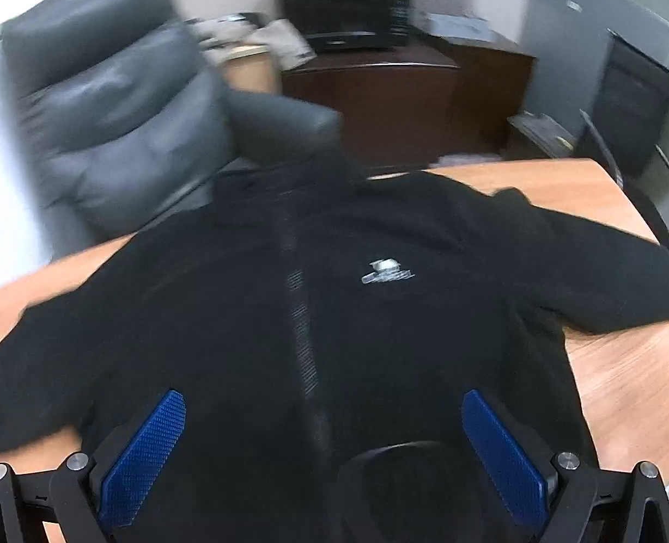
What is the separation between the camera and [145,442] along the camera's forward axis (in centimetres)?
7.6

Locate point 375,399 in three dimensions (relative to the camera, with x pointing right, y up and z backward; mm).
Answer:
(35, -108, -271)

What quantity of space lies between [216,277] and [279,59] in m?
0.957

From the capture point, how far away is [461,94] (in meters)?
1.240

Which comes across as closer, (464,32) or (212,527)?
(212,527)

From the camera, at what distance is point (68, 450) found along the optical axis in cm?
23.7

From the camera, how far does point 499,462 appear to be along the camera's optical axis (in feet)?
0.250

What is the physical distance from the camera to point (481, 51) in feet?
3.554

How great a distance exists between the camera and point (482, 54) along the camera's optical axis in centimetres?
109.1

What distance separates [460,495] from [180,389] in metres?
0.267

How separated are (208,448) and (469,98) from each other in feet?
5.069

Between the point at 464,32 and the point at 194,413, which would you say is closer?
the point at 194,413

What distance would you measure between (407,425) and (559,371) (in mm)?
166

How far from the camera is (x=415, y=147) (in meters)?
1.351

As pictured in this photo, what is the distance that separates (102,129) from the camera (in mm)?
663

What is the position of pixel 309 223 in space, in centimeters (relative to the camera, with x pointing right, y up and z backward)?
(-2.9, 5.5, -38.2)

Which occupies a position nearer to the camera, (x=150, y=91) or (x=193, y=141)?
(x=150, y=91)
